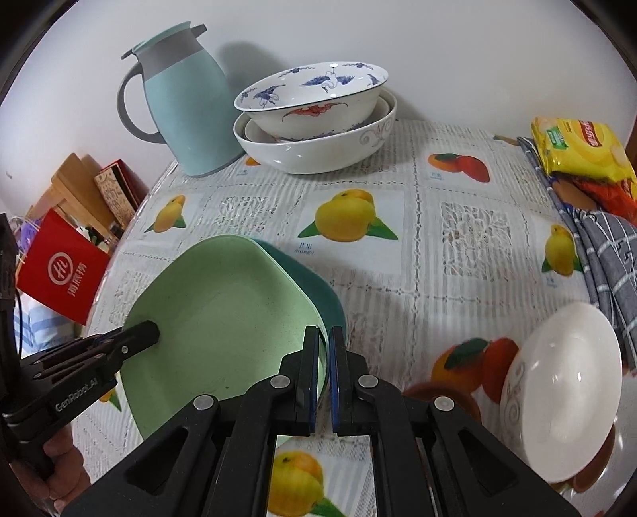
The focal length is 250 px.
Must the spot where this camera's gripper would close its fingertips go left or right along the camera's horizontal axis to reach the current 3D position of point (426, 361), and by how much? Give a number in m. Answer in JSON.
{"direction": "right", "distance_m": 0.073}

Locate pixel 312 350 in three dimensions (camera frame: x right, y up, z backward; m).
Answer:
(-0.004, -0.032, -0.096)

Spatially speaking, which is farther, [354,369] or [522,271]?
[522,271]

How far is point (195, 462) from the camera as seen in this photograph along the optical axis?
1.60 inches

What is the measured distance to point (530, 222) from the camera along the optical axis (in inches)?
7.60

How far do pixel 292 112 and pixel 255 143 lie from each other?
4.6cm

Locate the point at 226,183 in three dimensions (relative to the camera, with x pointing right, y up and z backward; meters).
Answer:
(-0.128, 0.116, -0.292)

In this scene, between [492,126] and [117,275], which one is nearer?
[117,275]

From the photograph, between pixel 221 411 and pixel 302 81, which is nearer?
pixel 221 411

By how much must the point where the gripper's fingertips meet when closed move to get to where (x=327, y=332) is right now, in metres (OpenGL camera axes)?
(0.001, 0.008, 0.018)

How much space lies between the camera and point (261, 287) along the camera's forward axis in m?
0.18

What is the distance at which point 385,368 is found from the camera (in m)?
0.16

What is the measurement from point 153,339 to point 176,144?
0.27 m

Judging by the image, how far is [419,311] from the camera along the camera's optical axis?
0.576ft

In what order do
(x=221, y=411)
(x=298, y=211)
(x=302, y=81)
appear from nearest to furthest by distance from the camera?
(x=221, y=411), (x=298, y=211), (x=302, y=81)

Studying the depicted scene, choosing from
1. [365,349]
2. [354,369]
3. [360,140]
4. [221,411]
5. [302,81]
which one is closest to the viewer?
[221,411]

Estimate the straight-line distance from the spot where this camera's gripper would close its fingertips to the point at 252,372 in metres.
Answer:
0.08

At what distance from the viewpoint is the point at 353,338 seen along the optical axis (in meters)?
0.17

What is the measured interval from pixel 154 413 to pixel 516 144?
22.09 inches

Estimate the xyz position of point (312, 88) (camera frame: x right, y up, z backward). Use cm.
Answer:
(-1.6, 26.2, -27.9)

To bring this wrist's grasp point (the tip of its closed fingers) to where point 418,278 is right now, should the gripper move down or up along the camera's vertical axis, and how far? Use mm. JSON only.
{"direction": "up", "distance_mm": 30}

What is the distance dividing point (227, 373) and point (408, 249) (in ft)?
0.59

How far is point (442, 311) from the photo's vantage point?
0.567ft

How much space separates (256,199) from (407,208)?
0.16m

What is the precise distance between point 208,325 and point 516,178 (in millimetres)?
383

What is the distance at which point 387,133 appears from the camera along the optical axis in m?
0.22

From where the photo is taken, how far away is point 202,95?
0.23 meters
